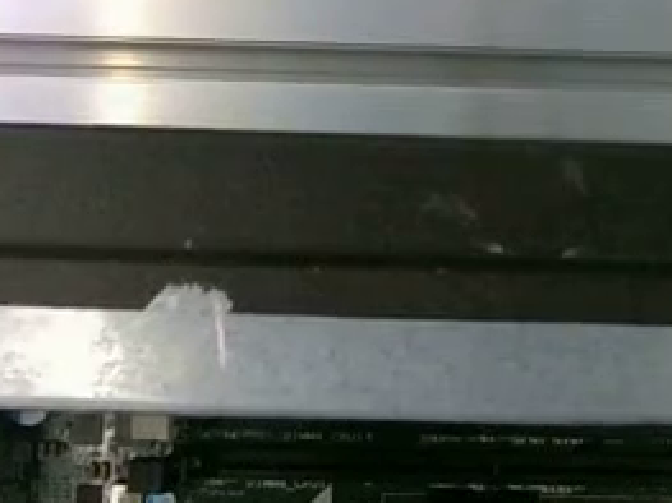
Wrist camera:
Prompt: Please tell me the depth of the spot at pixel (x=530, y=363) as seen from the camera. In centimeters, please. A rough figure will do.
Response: about 7cm

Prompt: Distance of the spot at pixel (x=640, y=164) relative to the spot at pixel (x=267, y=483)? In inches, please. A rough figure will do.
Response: about 6in

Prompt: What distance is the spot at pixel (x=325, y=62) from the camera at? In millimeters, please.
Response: about 242mm

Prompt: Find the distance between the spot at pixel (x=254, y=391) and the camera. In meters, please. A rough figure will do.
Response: about 0.07m

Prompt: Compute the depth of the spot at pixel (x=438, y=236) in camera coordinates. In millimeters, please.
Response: about 66mm

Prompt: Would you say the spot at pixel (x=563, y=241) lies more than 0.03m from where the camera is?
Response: yes

